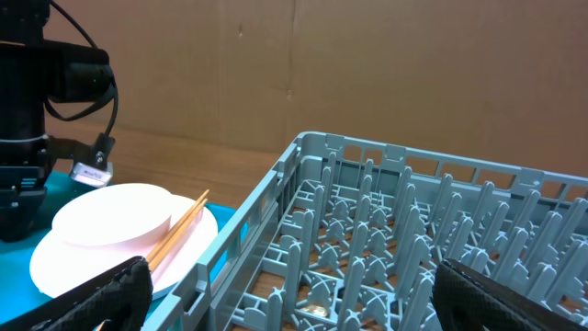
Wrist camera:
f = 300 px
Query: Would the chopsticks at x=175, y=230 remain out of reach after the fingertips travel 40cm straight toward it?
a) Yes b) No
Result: b
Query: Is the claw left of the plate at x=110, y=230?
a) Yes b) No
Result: b
